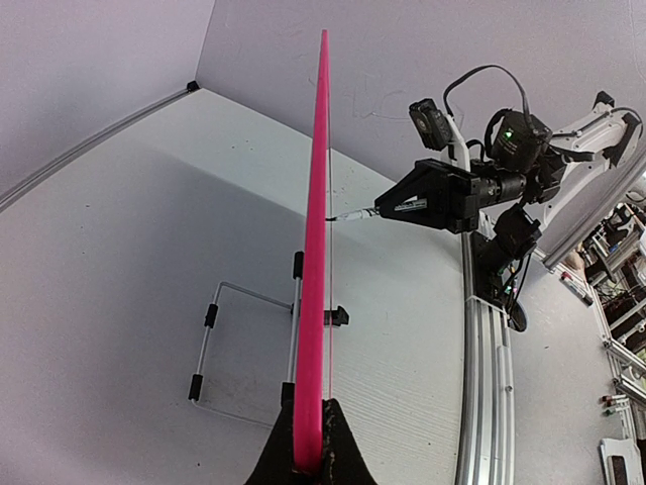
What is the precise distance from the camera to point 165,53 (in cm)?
61.6

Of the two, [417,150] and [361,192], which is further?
[417,150]

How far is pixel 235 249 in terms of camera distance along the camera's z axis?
0.469 metres

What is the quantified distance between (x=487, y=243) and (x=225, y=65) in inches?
29.11

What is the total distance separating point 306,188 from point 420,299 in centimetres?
28.2

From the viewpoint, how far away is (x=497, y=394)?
0.438 meters

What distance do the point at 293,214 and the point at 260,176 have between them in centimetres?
10.2

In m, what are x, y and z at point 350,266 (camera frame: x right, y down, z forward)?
(0.056, 0.045, 0.529)

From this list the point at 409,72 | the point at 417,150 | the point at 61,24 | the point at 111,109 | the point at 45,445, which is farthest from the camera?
the point at 417,150

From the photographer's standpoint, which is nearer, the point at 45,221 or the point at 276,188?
the point at 45,221

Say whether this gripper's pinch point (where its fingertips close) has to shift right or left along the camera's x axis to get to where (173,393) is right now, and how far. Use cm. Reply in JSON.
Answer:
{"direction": "left", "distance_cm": 14.5}

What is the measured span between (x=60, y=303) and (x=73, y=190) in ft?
0.639

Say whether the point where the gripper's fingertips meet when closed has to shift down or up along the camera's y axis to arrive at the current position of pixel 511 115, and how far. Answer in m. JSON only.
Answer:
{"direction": "up", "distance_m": 0.194}

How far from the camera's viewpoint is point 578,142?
1.267ft

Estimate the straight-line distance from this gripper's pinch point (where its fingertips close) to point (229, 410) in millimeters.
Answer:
273

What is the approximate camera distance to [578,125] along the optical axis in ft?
1.316

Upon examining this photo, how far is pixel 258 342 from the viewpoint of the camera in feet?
1.269

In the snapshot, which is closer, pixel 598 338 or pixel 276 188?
pixel 276 188

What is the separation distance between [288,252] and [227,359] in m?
0.193

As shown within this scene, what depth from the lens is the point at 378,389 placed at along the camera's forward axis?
0.398 meters

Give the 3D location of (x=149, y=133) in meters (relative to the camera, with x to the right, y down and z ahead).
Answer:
(-0.308, -0.192, 0.575)

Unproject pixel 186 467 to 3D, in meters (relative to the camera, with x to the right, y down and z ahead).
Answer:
(-0.122, 0.219, 0.261)

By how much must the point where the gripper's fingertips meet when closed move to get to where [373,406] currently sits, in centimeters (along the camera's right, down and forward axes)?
(7.2, 15.4, 28.5)

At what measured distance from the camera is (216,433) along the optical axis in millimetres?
296

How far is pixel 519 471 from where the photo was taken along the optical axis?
35.3 centimetres

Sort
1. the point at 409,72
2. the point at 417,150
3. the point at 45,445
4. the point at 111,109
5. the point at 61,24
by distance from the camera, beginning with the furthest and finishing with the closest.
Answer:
the point at 417,150 → the point at 409,72 → the point at 111,109 → the point at 61,24 → the point at 45,445

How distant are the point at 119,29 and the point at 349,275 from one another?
22.64 inches
